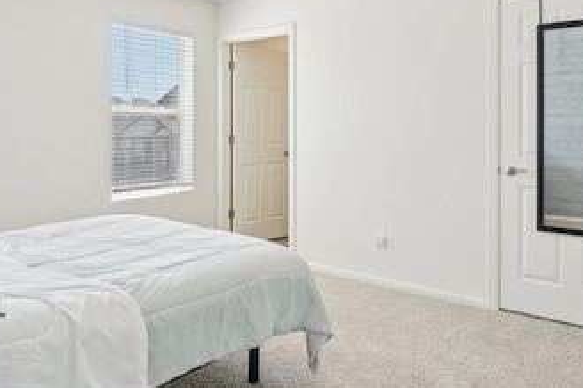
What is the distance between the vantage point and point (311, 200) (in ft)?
15.0

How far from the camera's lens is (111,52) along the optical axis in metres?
4.13

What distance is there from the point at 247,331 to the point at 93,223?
1241mm

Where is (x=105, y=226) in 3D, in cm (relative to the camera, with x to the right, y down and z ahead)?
(-102, 17, 287)

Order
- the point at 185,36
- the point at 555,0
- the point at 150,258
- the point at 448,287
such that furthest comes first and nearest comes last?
the point at 185,36 > the point at 448,287 > the point at 555,0 > the point at 150,258

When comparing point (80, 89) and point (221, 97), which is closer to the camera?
point (80, 89)

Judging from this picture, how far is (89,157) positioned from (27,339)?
2741mm

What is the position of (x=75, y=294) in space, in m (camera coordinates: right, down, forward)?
(-0.72, 0.33, 1.77)

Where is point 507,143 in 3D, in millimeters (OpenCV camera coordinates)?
(1414, -349, 3519)

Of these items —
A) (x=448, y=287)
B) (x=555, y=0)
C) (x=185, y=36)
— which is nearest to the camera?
(x=555, y=0)

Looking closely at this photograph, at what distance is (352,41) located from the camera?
13.6 ft

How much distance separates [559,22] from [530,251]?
1.45 meters

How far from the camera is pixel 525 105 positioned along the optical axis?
3.42 m

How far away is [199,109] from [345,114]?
1.50 m

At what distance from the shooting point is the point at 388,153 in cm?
407

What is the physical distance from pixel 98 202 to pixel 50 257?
76.7 inches

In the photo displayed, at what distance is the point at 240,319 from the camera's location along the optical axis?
2.19 m

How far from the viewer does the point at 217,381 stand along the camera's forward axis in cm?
257

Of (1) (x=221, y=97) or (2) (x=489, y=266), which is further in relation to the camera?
(1) (x=221, y=97)

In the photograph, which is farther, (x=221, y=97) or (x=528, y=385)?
(x=221, y=97)

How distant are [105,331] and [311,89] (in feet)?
10.3

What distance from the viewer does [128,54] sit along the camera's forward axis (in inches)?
170

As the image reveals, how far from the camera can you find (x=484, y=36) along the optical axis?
11.5 feet
